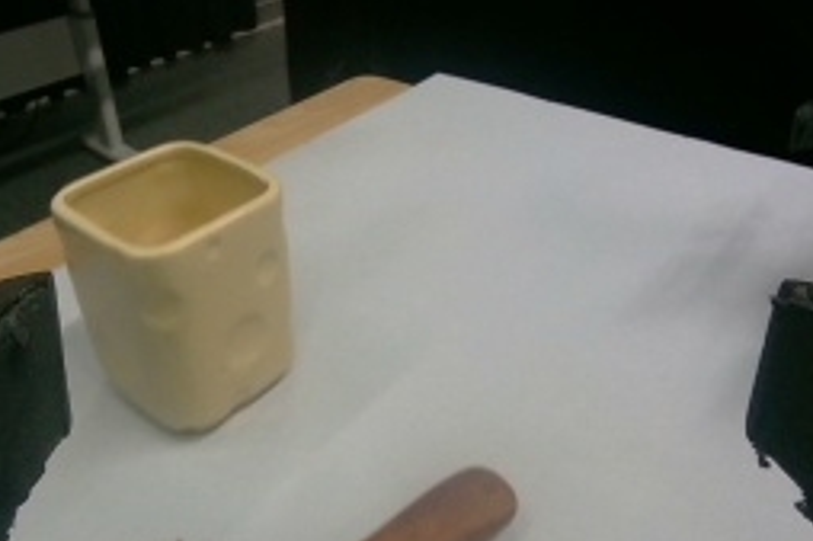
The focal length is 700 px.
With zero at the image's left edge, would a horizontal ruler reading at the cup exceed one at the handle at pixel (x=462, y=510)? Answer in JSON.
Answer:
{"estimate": "no"}
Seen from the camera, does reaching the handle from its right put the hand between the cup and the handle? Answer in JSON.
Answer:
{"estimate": "no"}
